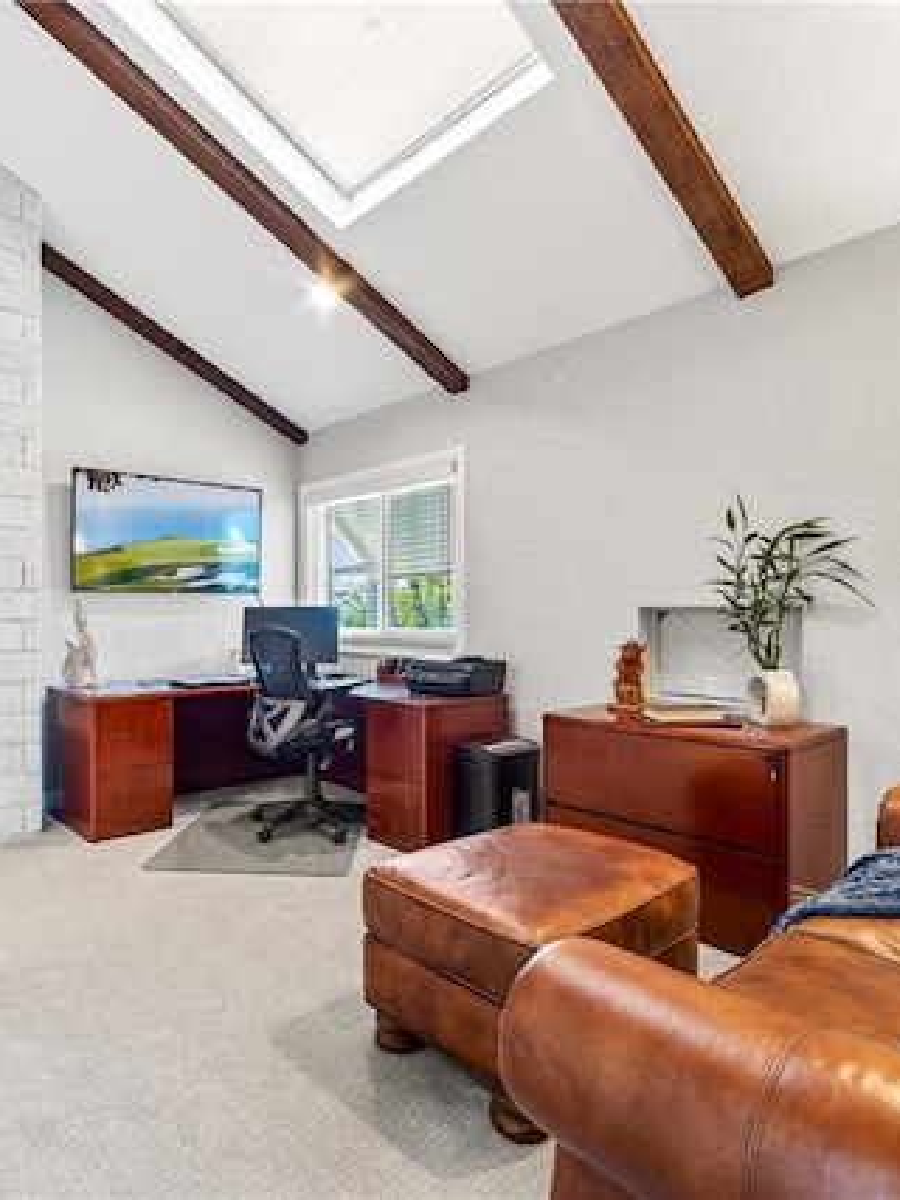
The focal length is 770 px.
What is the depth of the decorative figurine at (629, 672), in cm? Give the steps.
Edges: (629, 639), (629, 716)
Real size ≈ 29.4 cm
Apparent size = 716 − 639 = 77 px
Distance = focal length × real size / apparent size = 770 × 29.4 / 77 = 294.0 cm
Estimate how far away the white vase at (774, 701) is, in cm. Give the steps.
Edges: (774, 669), (774, 726)
Real size ≈ 19.2 cm
Apparent size = 726 − 669 = 57 px
Distance = focal length × real size / apparent size = 770 × 19.2 / 57 = 259.4 cm
